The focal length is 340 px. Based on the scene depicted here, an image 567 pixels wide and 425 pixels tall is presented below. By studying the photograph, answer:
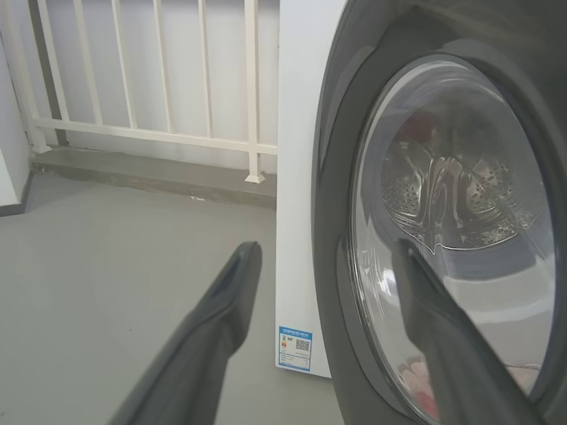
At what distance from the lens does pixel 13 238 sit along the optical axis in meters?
1.354

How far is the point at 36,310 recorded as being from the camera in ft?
3.222

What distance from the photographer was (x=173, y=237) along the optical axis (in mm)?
1352

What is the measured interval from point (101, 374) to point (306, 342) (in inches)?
18.49

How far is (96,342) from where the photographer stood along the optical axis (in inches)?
34.21

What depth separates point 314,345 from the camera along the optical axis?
68.1 cm

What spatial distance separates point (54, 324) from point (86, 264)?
29.1 centimetres

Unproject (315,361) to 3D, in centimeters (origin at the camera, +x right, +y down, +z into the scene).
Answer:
(6.9, 31.8, 70.0)

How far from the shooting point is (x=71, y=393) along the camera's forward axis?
734mm

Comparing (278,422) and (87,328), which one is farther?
(87,328)

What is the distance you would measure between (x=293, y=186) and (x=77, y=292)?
84.9cm

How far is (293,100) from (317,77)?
0.047m

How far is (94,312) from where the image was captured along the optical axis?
971mm

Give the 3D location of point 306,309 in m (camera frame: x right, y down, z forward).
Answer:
(0.046, 0.190, 0.650)

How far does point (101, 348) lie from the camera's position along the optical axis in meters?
0.852

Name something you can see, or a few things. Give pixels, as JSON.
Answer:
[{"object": "white railing", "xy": [161, 59]}]
